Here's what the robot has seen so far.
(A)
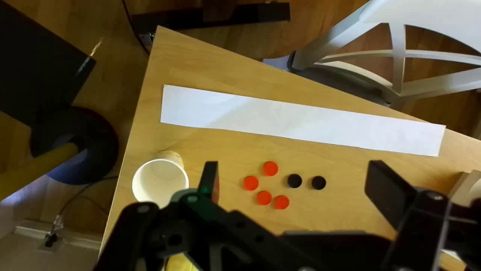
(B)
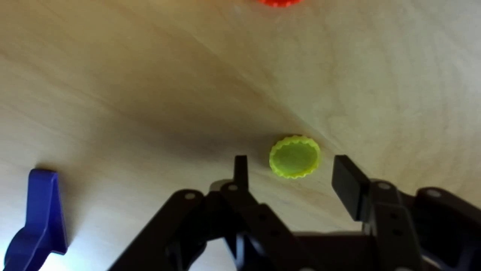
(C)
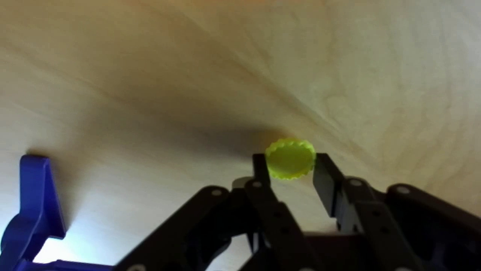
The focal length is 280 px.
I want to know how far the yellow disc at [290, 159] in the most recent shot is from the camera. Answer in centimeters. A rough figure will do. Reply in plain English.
It's about 16 cm away.
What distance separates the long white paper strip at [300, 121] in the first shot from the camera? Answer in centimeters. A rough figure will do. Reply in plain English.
Close to 58 cm.
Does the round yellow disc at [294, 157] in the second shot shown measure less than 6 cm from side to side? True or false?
True
